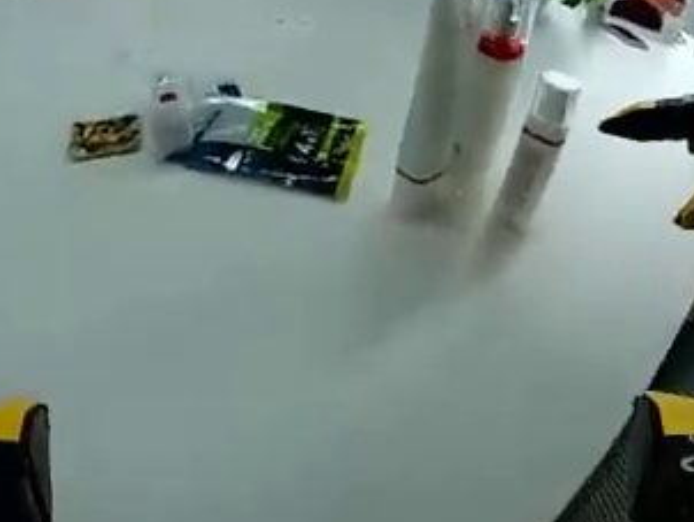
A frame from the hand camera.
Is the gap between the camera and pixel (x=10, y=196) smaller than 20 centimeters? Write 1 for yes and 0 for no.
0
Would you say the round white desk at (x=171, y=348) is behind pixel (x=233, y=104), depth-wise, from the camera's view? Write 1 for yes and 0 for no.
0
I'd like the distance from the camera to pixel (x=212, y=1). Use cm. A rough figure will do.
69
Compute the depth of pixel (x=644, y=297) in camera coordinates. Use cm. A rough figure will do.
32
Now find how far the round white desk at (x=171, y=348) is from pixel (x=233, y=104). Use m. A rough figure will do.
0.28
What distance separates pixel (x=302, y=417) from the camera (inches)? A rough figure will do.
9
